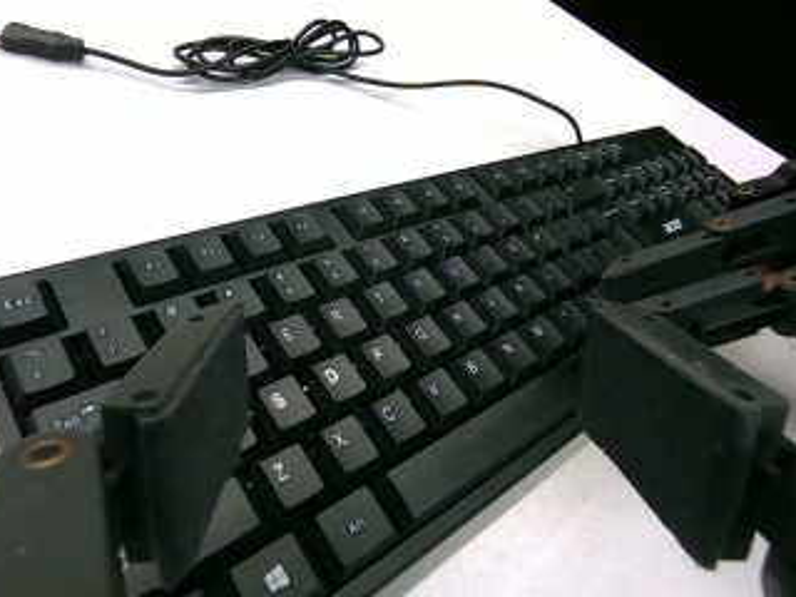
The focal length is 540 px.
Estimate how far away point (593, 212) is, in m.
0.274
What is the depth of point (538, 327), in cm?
20.8
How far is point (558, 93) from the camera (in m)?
0.423
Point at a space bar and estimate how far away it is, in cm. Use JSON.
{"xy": [434, 478], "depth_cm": 15.6}
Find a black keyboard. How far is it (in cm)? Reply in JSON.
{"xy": [411, 282], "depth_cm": 20.1}
